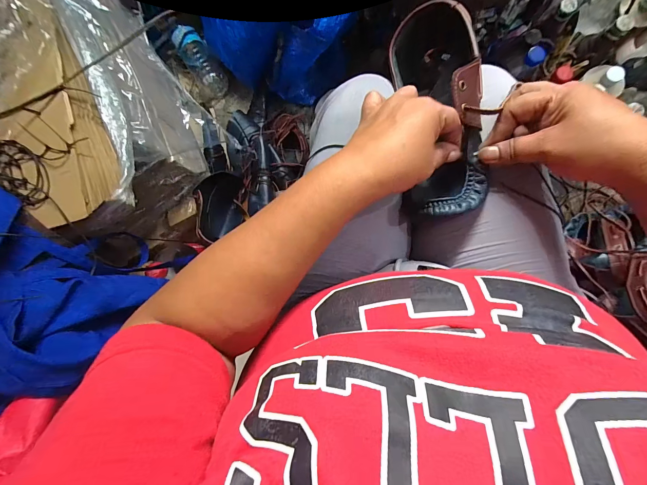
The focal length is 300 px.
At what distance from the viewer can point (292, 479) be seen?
0.11 m

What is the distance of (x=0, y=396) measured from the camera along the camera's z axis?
0.966 feet

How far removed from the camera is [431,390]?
0.455 ft

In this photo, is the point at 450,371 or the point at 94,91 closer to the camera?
the point at 450,371

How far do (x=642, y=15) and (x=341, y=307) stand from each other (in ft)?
2.78

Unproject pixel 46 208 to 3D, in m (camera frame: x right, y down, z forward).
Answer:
(-0.328, -0.040, 0.350)

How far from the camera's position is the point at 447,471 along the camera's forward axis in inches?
4.57

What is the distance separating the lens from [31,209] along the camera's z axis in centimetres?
34.5

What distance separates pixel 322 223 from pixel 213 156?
63.6 cm

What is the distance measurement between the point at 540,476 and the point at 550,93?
0.26 meters

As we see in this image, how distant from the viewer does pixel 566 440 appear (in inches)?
4.65

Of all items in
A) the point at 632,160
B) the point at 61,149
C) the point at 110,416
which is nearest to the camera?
the point at 110,416

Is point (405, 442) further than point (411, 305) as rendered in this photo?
No

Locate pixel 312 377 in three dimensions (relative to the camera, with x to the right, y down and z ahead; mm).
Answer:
(-5, 66, 145)

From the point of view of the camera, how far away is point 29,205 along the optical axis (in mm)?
346

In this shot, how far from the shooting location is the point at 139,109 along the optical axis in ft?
1.44

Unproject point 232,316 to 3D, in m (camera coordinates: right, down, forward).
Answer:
(-0.067, 0.055, 0.219)

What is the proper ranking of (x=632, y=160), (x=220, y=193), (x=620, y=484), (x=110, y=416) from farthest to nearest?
(x=220, y=193)
(x=632, y=160)
(x=110, y=416)
(x=620, y=484)

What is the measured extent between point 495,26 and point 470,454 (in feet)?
2.73

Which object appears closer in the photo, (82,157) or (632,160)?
(632,160)

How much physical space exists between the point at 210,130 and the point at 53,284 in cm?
54.6

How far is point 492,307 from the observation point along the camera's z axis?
0.19 m

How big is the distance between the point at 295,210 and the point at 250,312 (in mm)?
85
